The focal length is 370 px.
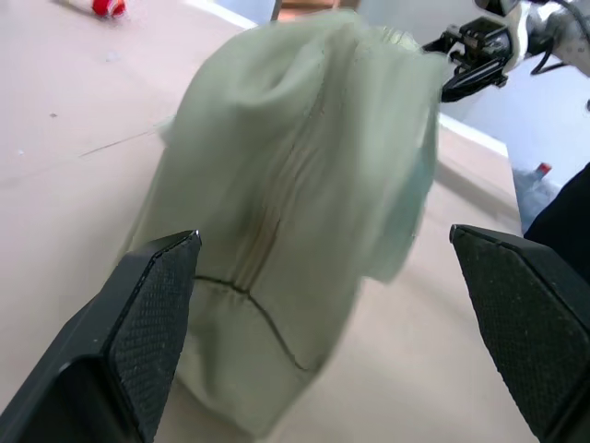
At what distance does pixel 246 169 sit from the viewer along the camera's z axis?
0.391ft

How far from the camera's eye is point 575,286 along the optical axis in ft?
0.213

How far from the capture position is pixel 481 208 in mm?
464

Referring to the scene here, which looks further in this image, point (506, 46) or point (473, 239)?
point (506, 46)

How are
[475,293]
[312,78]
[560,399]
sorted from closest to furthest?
1. [560,399]
2. [475,293]
3. [312,78]

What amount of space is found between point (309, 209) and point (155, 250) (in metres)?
0.051

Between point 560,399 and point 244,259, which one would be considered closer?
point 560,399

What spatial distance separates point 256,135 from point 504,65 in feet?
1.350

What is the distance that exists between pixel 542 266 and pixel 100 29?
0.575 meters

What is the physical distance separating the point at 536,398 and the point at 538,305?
18 mm

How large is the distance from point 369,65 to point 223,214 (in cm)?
6.7

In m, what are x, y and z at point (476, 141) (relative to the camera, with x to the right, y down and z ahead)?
(0.341, -0.150, 0.702)

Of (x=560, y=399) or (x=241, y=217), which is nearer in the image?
(x=560, y=399)

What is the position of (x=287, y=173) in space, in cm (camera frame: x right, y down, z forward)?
(-0.4, -1.5, 11.6)

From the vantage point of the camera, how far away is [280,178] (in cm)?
11.7

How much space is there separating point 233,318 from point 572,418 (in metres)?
0.102

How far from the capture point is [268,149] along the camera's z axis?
0.115 meters

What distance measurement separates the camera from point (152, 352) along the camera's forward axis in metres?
0.069

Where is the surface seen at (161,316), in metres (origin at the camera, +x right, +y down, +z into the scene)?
(-0.028, 0.020, 0.074)

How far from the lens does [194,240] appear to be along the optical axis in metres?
0.094

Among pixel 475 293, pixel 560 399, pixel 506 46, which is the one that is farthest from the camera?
pixel 506 46

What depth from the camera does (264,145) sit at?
115 mm

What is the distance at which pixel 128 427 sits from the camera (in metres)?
0.062
